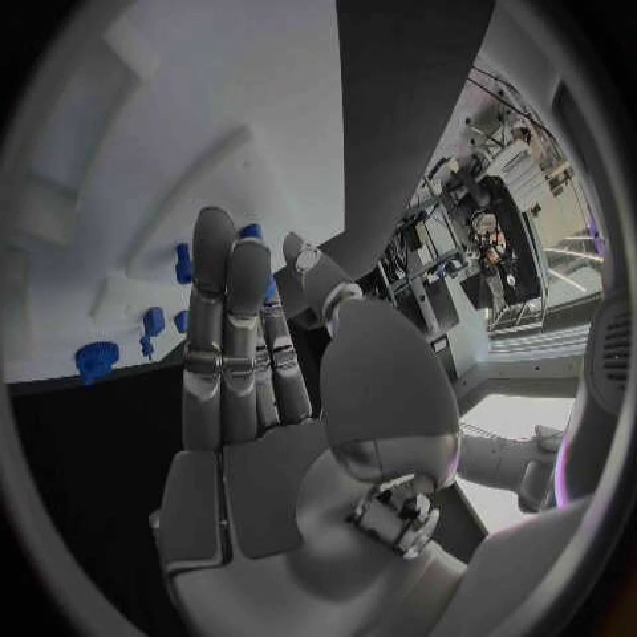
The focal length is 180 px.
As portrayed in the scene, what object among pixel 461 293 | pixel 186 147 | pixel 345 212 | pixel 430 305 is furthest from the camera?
pixel 461 293

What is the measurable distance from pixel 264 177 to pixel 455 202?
273.7 cm

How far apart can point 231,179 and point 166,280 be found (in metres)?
0.09

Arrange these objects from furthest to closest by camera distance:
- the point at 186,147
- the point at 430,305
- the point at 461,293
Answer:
the point at 461,293, the point at 430,305, the point at 186,147

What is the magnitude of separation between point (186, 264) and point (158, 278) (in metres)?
0.04

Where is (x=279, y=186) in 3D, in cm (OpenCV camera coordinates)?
(-2.3, -7.0, 10.6)

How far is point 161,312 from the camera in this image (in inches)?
5.26

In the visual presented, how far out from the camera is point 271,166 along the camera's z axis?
0.293 feet

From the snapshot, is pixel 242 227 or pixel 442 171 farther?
pixel 442 171

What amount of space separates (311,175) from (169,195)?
0.299 feet

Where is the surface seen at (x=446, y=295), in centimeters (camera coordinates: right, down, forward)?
(94.7, -12.8, 105.9)

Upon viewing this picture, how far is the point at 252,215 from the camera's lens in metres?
0.12

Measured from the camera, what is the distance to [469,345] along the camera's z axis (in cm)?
264.0

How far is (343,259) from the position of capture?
1.083 feet

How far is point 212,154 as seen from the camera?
65 millimetres

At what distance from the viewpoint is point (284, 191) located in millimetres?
113

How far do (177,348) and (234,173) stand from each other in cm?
32.5

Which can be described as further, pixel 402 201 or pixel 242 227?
pixel 402 201

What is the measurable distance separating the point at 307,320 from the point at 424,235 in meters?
1.03

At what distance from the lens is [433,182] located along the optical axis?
1.56 m

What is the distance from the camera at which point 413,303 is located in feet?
3.83

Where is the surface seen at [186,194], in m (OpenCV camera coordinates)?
(-0.066, -0.051, 0.071)

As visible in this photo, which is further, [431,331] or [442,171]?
[442,171]
